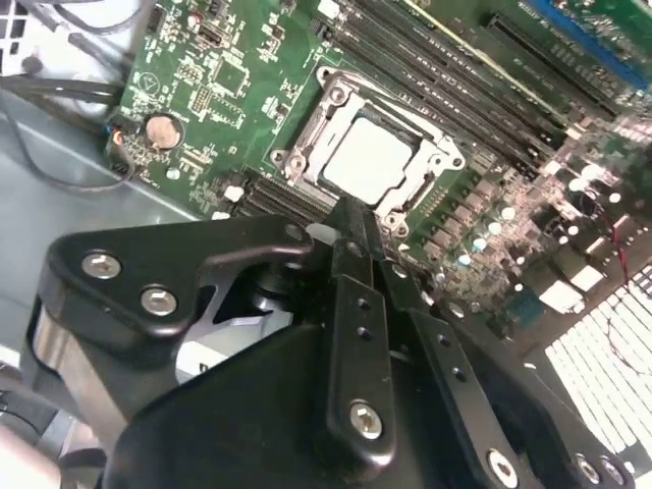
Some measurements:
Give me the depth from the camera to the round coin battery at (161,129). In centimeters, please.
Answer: About 24.4 centimeters.
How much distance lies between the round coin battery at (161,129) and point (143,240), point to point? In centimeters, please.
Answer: About 18.7 centimeters.
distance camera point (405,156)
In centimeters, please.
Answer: About 24.0 centimeters.
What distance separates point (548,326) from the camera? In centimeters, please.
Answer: About 27.3 centimeters.
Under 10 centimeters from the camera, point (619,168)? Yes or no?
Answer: No.
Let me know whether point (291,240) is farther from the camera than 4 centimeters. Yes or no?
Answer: Yes.
